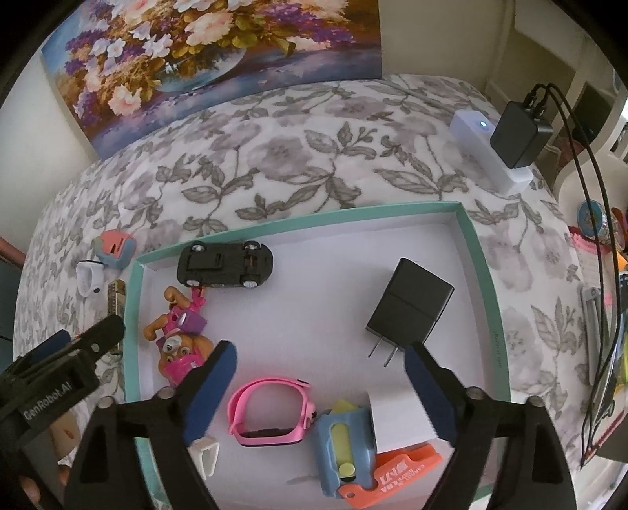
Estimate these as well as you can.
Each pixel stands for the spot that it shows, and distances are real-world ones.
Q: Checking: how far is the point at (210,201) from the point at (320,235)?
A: 12.8 cm
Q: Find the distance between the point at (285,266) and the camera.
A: 18.6 cm
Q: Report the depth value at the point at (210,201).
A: 22.4 cm
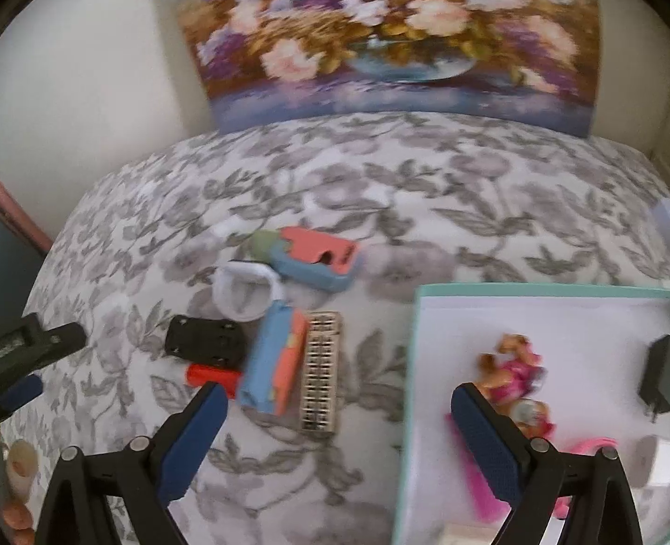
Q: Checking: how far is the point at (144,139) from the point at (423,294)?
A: 66.5 cm
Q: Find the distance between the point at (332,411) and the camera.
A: 15.9 cm
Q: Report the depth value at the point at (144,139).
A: 49.2 cm
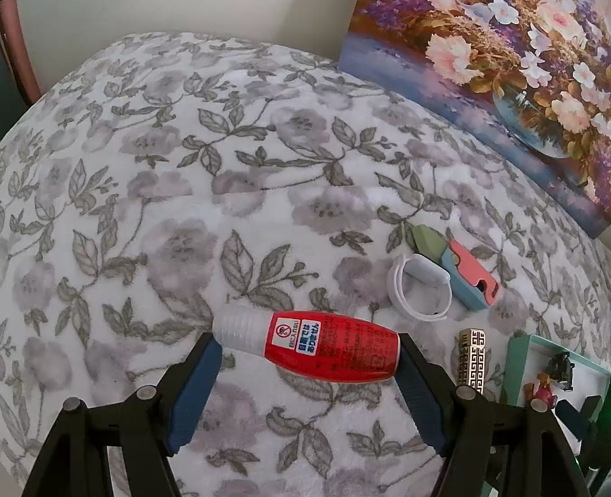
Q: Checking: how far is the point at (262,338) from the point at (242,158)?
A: 20.4 cm
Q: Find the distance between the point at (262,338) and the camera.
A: 9.8 cm
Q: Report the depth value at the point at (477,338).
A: 19.8 cm
